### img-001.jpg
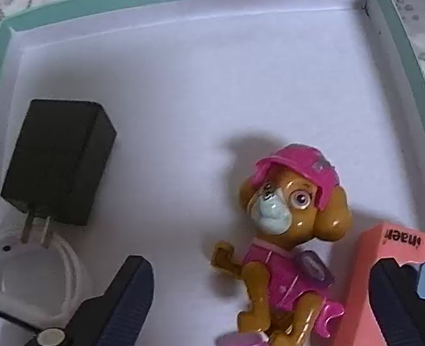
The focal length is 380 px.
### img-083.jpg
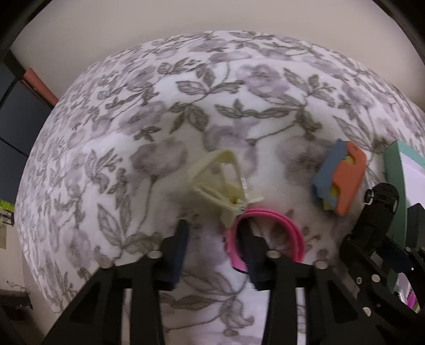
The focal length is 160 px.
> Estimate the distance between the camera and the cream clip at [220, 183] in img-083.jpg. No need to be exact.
The z-distance from the camera to the cream clip at [220, 183] in img-083.jpg is 13 cm.
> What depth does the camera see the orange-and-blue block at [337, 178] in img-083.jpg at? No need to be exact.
The z-distance from the camera to the orange-and-blue block at [337, 178] in img-083.jpg is 10 cm.
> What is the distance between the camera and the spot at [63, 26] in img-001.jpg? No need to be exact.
Looking through the camera, the spot at [63, 26] in img-001.jpg is about 21 cm away.
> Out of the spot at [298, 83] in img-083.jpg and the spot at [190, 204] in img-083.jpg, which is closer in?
Out of the spot at [298, 83] in img-083.jpg and the spot at [190, 204] in img-083.jpg, closest to the camera is the spot at [190, 204] in img-083.jpg.
